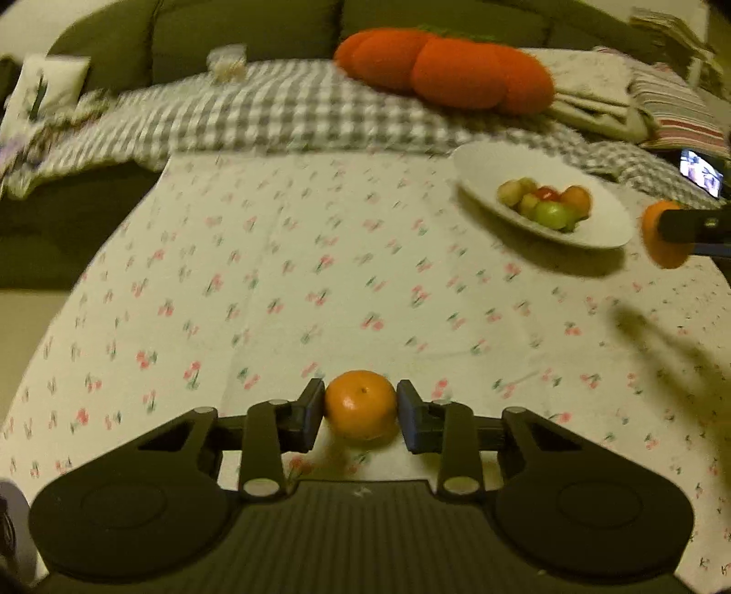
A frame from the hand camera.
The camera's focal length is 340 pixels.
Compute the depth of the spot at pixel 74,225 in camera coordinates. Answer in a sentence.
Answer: The camera is separated from the spot at pixel 74,225 by 46.6 cm.
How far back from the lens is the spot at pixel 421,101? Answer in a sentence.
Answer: The depth of the spot at pixel 421,101 is 41.1 cm.
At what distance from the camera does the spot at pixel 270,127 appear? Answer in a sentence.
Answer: The range from the camera to the spot at pixel 270,127 is 38.6 cm.
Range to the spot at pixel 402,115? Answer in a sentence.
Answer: The spot at pixel 402,115 appears at a camera distance of 39.8 cm.
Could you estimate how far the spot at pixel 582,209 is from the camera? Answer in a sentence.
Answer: The depth of the spot at pixel 582,209 is 29.8 cm.
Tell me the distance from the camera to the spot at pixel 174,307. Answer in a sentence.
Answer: The estimated depth of the spot at pixel 174,307 from the camera is 22.6 cm.
